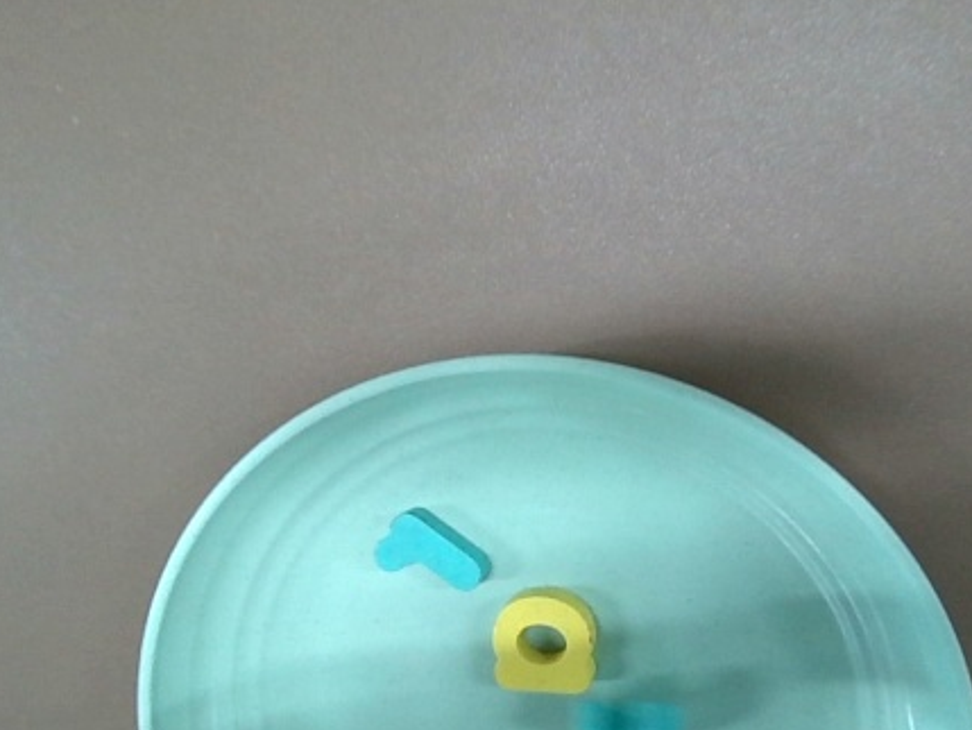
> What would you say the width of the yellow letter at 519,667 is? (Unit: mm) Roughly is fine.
23
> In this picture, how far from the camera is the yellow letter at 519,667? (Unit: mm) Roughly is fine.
211
